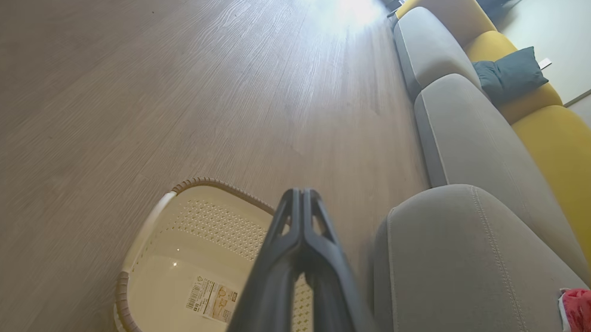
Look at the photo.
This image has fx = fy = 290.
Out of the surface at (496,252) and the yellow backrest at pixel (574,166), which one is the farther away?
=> the yellow backrest at pixel (574,166)
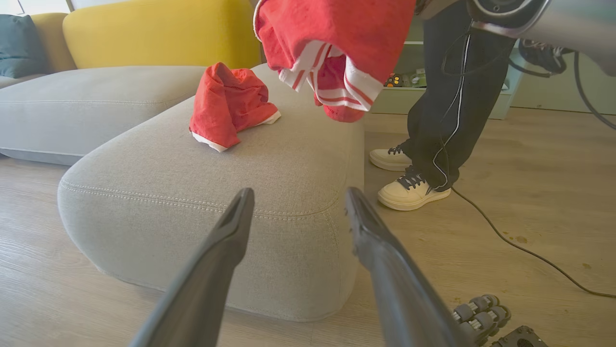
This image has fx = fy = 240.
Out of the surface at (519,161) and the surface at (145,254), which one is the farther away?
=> the surface at (519,161)
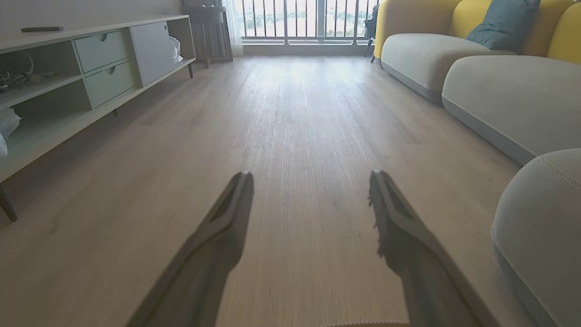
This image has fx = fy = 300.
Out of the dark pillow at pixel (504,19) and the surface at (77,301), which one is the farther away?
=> the dark pillow at pixel (504,19)
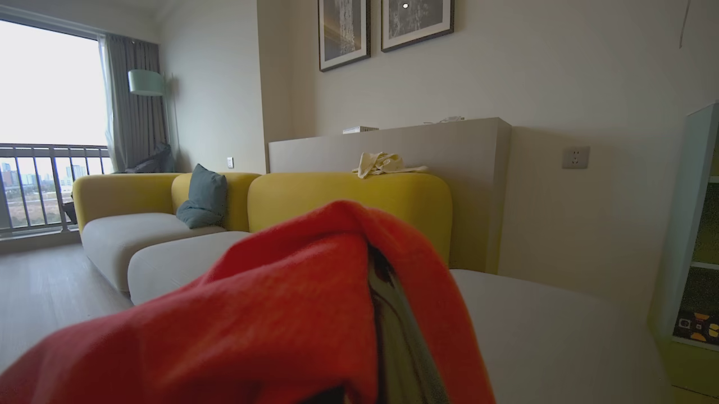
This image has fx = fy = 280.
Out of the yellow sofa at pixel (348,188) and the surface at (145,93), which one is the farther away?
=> the surface at (145,93)
